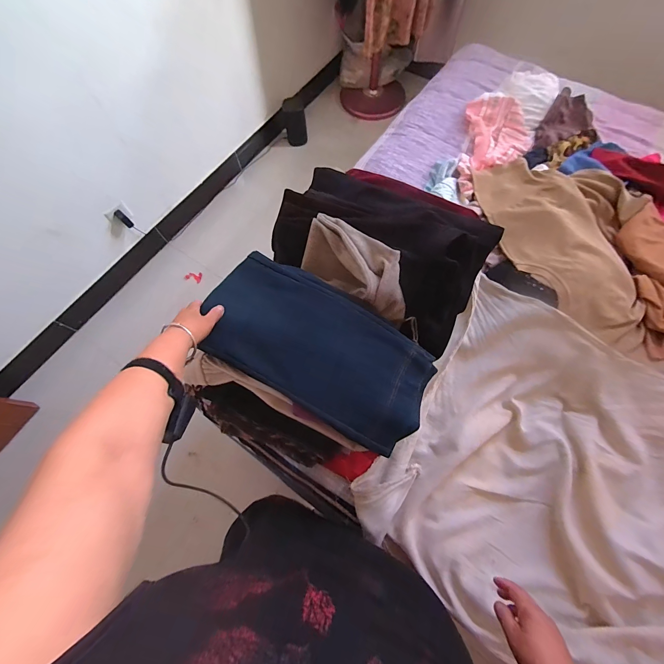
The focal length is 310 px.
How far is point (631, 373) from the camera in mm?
759

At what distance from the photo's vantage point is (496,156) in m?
1.08

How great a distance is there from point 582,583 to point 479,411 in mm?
394

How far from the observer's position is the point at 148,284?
1.69 metres

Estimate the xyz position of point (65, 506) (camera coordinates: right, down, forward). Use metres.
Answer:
(-0.209, 0.137, 0.244)

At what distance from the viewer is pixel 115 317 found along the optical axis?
1660 mm

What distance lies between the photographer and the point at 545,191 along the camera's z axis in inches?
35.14

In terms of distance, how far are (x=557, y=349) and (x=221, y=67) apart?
6.382 feet

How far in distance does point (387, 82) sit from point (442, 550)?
264.2cm

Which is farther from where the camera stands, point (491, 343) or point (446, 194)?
point (446, 194)

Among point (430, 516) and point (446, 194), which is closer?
point (430, 516)

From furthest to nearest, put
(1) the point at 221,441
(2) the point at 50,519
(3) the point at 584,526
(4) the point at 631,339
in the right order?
(1) the point at 221,441 > (4) the point at 631,339 > (3) the point at 584,526 > (2) the point at 50,519

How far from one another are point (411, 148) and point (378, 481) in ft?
3.71

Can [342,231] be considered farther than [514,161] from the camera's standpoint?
No

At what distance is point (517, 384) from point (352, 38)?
225.3 cm

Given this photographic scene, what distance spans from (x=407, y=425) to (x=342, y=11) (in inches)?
97.43

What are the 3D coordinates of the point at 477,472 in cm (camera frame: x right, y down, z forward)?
(35.1, 34.0, 75.3)

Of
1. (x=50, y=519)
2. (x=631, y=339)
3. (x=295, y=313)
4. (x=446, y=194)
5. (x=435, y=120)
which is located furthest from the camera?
(x=435, y=120)

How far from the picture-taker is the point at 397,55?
204.0 centimetres

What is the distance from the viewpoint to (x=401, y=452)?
0.75m

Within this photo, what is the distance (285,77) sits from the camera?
6.067 ft

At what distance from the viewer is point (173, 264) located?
1.71m

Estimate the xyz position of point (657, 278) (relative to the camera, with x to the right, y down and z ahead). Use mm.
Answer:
(863, -141, 824)
